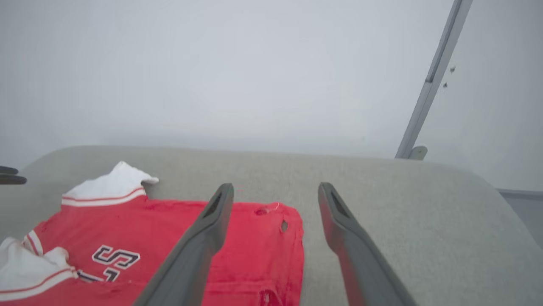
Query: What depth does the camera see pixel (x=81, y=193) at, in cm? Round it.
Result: 39 cm
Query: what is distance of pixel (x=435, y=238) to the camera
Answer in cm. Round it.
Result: 28 cm
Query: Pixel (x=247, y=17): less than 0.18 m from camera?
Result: nope
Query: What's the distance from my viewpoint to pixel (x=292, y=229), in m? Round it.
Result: 0.29 m
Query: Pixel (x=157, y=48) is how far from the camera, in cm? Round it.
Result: 50 cm
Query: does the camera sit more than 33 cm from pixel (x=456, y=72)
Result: yep
